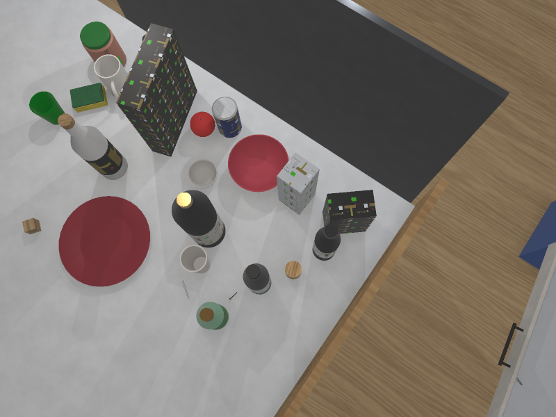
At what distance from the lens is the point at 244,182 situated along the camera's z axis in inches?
50.87

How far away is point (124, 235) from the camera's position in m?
1.276

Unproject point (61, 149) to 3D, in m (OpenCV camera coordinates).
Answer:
(-0.604, -0.166, 1.347)

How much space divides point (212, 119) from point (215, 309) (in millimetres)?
514

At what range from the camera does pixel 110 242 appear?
4.174 feet

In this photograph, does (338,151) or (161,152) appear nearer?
(161,152)

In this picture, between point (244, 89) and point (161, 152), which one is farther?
point (244, 89)

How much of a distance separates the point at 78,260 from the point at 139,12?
1.273m

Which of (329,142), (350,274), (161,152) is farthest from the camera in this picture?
(329,142)

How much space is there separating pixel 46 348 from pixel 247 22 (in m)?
1.120

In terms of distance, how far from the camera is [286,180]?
1093mm

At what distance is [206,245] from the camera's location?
123.6 cm

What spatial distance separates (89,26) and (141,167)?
395 millimetres

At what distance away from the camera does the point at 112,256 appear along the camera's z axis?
1.262 m

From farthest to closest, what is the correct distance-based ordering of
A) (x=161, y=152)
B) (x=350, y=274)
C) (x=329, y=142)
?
(x=329, y=142)
(x=161, y=152)
(x=350, y=274)

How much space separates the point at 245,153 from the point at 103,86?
0.458 m

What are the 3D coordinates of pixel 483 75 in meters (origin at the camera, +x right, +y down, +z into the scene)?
(0.955, -0.619, 2.245)

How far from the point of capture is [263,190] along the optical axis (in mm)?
1252

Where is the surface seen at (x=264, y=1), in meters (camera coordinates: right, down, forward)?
(-0.039, -0.596, 1.386)

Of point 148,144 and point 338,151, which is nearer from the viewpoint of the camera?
point 148,144

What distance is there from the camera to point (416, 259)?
2.036 metres

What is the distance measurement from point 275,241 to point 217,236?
0.157 m

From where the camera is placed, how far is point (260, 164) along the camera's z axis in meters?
1.317
